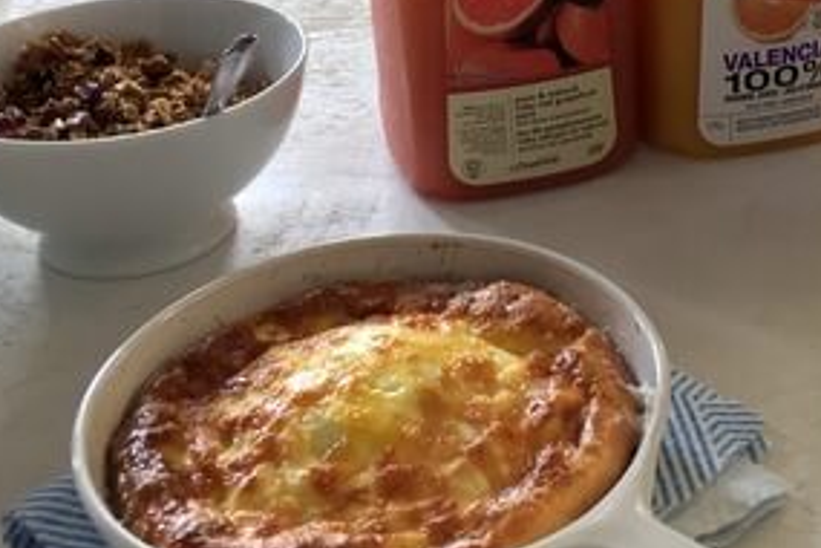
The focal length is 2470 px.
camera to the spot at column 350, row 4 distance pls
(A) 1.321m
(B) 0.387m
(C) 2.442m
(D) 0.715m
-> (A)
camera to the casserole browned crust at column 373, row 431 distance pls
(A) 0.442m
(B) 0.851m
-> (B)
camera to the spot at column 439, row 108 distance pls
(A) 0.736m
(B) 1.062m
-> (B)
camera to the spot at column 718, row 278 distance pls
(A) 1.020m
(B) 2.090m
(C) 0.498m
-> (A)
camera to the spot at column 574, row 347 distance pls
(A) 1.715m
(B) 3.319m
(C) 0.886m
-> (C)
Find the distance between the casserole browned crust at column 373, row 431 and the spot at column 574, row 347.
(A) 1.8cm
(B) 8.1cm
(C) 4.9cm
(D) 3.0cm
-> (B)
